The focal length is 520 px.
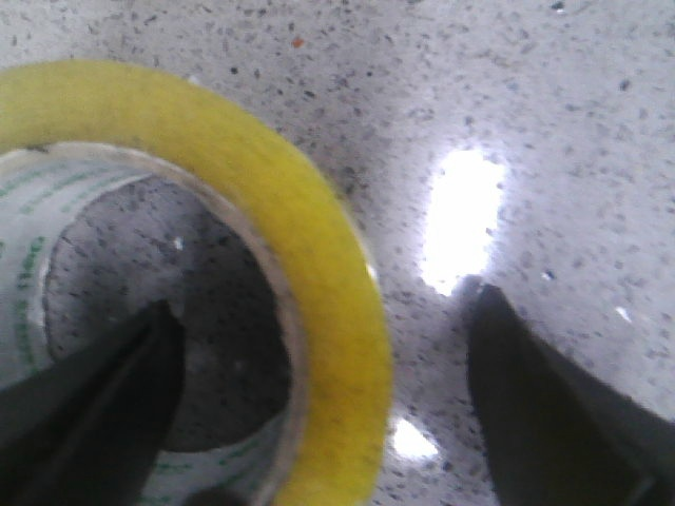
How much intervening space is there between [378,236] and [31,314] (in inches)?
3.82

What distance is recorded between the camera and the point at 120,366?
0.292 feet

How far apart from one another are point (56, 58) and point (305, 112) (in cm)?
7.0

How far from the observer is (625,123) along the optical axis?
0.434 ft

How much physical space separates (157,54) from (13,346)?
0.09 m

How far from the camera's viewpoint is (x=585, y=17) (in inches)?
5.21

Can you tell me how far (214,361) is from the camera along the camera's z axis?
142 mm

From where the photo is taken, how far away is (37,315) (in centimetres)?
14.4

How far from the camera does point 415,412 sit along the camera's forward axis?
0.14 metres

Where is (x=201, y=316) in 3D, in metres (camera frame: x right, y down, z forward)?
(-0.037, 0.024, 0.141)

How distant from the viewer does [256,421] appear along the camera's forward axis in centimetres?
14.1

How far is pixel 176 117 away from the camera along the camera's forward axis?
91 mm

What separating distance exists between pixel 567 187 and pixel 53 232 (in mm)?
136

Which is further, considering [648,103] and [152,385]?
[648,103]

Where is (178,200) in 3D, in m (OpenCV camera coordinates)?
(-0.043, -0.008, 0.141)

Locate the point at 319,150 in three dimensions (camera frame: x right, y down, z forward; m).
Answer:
(-0.005, -0.021, 0.138)

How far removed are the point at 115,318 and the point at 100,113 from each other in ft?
0.23

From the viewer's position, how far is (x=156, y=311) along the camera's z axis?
10.4 cm

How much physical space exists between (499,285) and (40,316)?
126mm

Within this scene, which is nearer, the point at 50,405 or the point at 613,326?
the point at 50,405

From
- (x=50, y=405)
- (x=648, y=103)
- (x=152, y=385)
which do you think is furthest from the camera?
(x=648, y=103)

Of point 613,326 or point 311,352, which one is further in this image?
point 613,326

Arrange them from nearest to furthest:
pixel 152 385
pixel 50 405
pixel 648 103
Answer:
1. pixel 50 405
2. pixel 152 385
3. pixel 648 103
